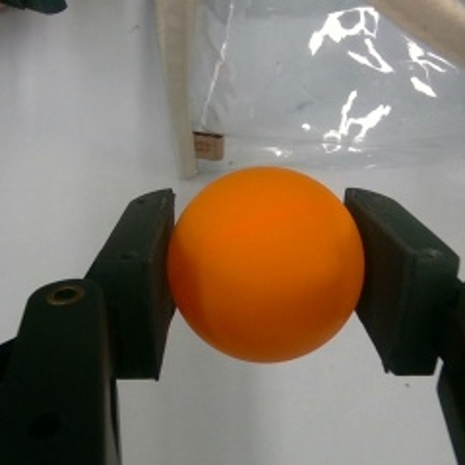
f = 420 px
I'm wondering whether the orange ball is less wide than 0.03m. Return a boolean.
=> False
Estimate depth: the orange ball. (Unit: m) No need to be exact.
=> 0.09
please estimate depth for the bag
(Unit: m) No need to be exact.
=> 0.29
